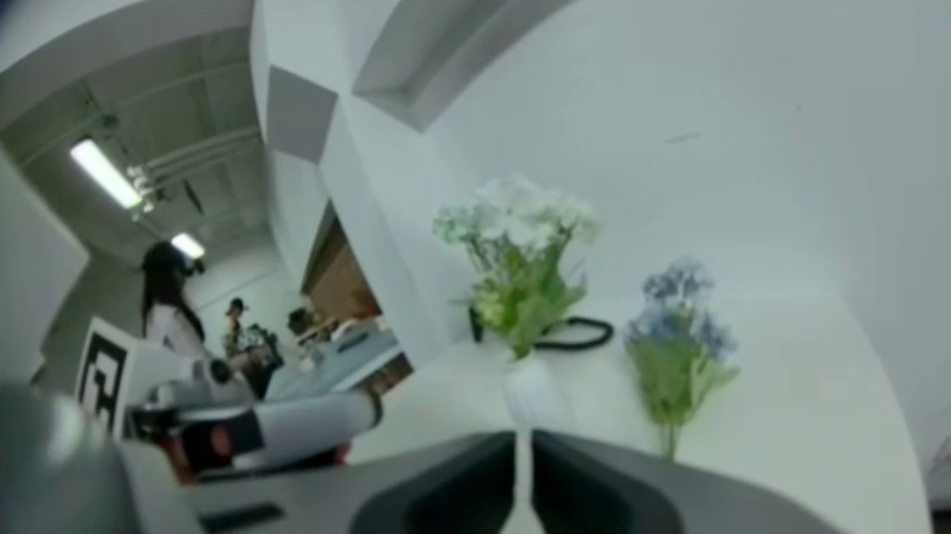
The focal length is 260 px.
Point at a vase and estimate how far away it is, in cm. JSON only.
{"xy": [537, 403], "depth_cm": 24.2}
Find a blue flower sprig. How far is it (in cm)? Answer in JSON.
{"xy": [677, 346], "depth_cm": 22.9}
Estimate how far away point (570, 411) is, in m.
0.27
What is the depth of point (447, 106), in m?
0.56
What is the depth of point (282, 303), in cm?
430.9
